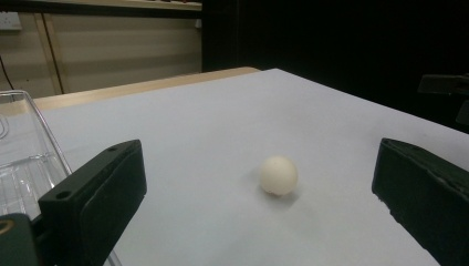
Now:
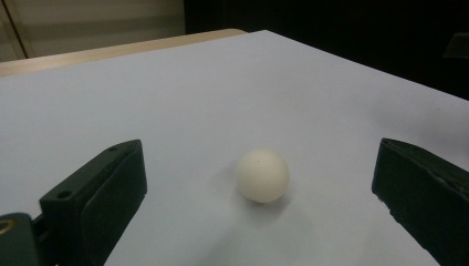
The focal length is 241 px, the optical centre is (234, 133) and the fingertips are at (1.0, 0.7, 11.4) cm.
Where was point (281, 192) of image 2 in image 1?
[292, 187]
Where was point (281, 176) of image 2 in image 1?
[292, 175]
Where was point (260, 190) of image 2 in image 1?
[277, 183]
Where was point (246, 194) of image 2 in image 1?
[266, 188]
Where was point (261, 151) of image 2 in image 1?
[277, 157]
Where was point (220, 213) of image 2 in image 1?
[247, 202]
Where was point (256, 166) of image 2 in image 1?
[274, 166]
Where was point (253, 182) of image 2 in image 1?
[272, 177]
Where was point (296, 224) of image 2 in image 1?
[304, 212]
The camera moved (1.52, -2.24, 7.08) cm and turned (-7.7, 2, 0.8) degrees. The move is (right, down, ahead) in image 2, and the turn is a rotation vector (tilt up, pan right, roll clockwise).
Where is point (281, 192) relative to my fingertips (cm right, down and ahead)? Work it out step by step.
Match in image 1: (292, 187)
Lens distortion: small
With the camera's turn undone = (292, 187) rotated by (7.7, -2, -0.8) degrees = (283, 153)
Disparity in y = 153 - 192 = -39 px
Pixels from centre = 153 - 133 = 20 px
Depth = (focal length × move down - pixels from centre × move ahead) / disparity = (241 × (-2.24) - 20 × 7.08) / (-39) = (-539.84 - 141.6) / (-39) = -681.44 / (-39) = 17.5 cm
Right of the camera = (x - centre x) × depth / focal length = (281 - 234) × 17.5 / 241 = 3.4 cm
Down from the camera = (y - centre y) × depth / focal length = (192 - 133) × 17.5 / 241 = 4.3 cm
From the fingertips = (right, down, depth) - fingertips = (3.4, 4.3, 17.5) - (1.0, 0.7, 11.4) = (2.4, 3.6, 6.1) cm
Would the fingertips close on that exact spot? no
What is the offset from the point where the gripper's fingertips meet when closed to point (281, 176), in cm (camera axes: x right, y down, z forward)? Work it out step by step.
Match in image 1: (292, 175)
Lens distortion: small
With the camera's turn undone = (292, 175) rotated by (7.7, -2, -0.8) degrees = (283, 141)
Disparity in y = 141 - 176 = -35 px
Pixels from centre = 141 - 133 = 8 px
Depth = (focal length × move down - pixels from centre × move ahead) / disparity = (241 × (-2.24) - 8 × 7.08) / (-35) = (-539.84 - 56.64) / (-35) = -596.48 / (-35) = 17.0 cm
Right of the camera = (x - centre x) × depth / focal length = (281 - 234) × 17.0 / 241 = 3.3 cm
Down from the camera = (y - centre y) × depth / focal length = (176 - 133) × 17.0 / 241 = 3.0 cm
From the fingertips = (right, down, depth) - fingertips = (3.3, 3.0, 17.0) - (1.0, 0.7, 11.4) = (2.3, 2.3, 5.6) cm
Would the fingertips close on that exact spot? no
